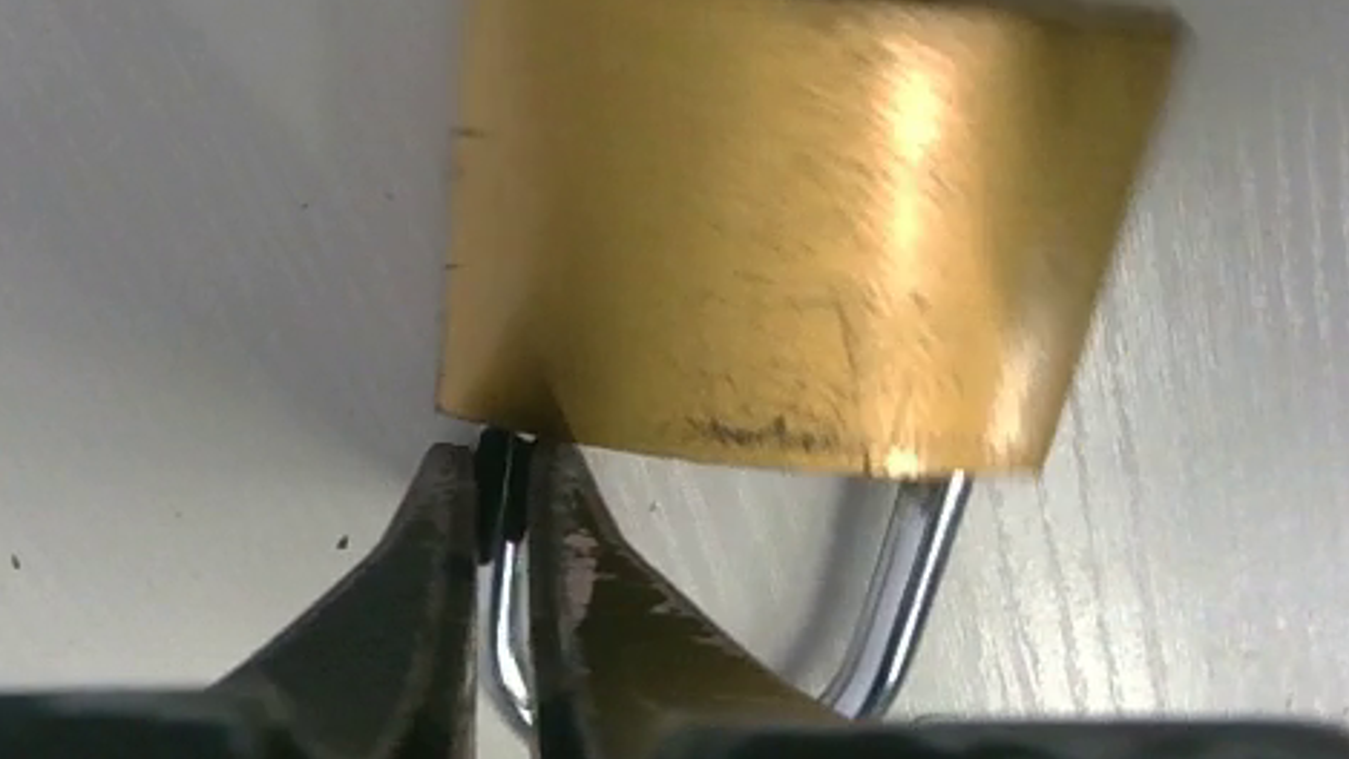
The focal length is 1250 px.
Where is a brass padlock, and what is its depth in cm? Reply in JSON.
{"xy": [803, 145], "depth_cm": 11.4}
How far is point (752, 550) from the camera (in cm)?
15.2
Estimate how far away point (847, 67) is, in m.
0.112
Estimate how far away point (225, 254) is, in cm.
13.6
